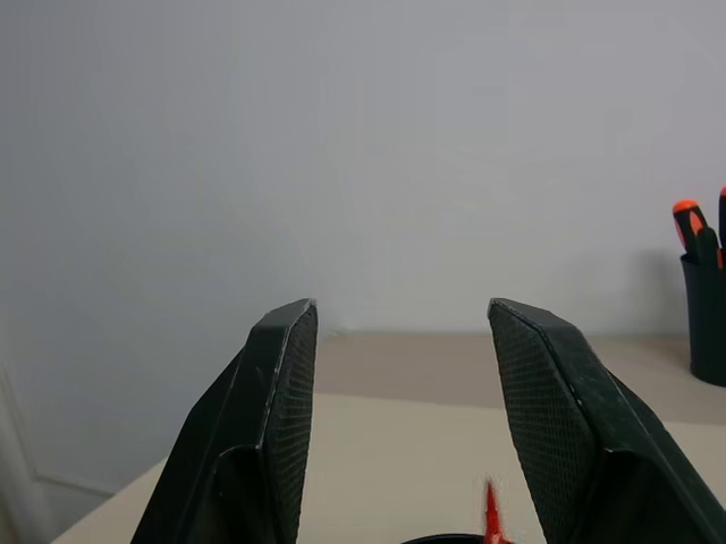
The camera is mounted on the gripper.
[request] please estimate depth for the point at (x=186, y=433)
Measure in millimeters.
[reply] 63
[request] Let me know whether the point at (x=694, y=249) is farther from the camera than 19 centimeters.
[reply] Yes.
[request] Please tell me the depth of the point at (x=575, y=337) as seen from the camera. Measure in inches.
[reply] 2.9
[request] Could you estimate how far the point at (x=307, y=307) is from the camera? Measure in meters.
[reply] 0.090
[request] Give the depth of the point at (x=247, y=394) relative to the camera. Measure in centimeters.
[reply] 6.5
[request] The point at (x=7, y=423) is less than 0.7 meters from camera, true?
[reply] No.
